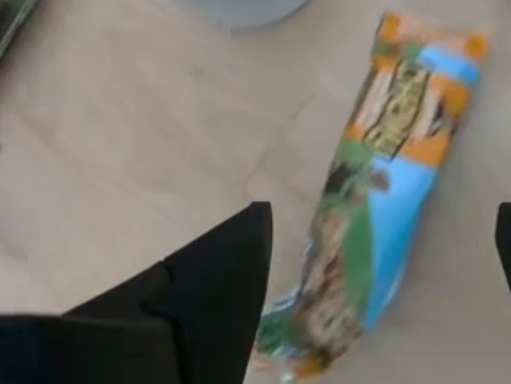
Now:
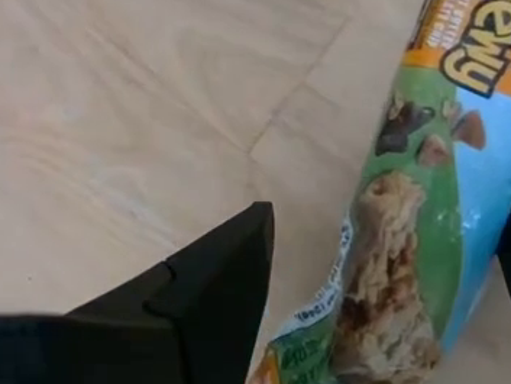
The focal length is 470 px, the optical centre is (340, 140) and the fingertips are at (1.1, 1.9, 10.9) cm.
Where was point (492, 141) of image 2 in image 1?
[394, 187]
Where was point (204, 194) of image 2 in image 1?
[214, 215]
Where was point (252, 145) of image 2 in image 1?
[246, 181]
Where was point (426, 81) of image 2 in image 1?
[354, 149]
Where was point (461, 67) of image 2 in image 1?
[376, 140]
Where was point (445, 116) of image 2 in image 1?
[363, 172]
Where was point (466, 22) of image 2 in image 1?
[381, 110]
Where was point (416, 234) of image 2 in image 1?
[343, 247]
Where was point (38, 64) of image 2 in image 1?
[99, 119]
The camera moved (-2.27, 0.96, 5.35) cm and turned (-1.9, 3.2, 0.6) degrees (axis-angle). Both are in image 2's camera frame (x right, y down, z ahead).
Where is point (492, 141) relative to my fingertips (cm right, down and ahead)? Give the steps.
Same point in image 1: (394, 187)
Lens distortion: small
Corrected for the turn = (394, 187) rotated by (1.9, -3.2, -0.6) degrees = (368, 171)
Disparity in x = 368 − 492 = -124 px
Pixels from centre = 368 − 340 = 28 px
Depth = (focal length × move right − pixels from centre × move ahead) ÷ disparity = (470 × (-2.27) − 28 × 5.35) ÷ (-124) = (-1066.9 − 149.8) ÷ (-124) = -1216.7 ÷ (-124) = 9.8 cm
Right of the camera = (x − centre x) × depth ÷ focal length = (492 − 340) × 9.8 ÷ 470 = 3.2 cm
Down from the camera = (y − centre y) × depth ÷ focal length = (141 − 140) × 9.8 ÷ 470 = 0.0 cm
Offset = (right, down, depth) − fingertips = (3.2, 0.0, 9.8) − (1.1, 1.9, 10.9) = (2.1, -1.9, -1.1) cm
Between the fingers? no
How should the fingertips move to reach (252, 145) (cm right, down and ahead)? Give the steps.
Same point in image 1: (246, 181)
Lens distortion: small
Corrected for the turn = (246, 181) rotated by (1.9, -3.2, -0.6) degrees = (219, 167)
Disparity in x = 219 − 252 = -33 px
Pixels from centre = 219 − 340 = -121 px
Depth = (focal length × move right − pixels from centre × move ahead) ÷ disparity = (470 × (-2.27) − (-121) × 5.35) ÷ (-33) = (-1066.9 − (-647.35)) ÷ (-33) = -419.55 ÷ (-33) = 12.7 cm
Right of the camera = (x − centre x) × depth ÷ focal length = (252 − 340) × 12.7 ÷ 470 = -2.4 cm
Down from the camera = (y − centre y) × depth ÷ focal length = (145 − 140) × 12.7 ÷ 470 = 0.1 cm
Offset = (right, down, depth) − fingertips = (-2.4, 0.1, 12.7) − (1.1, 1.9, 10.9) = (-3.5, -1.8, 1.8) cm
Between the fingers? no
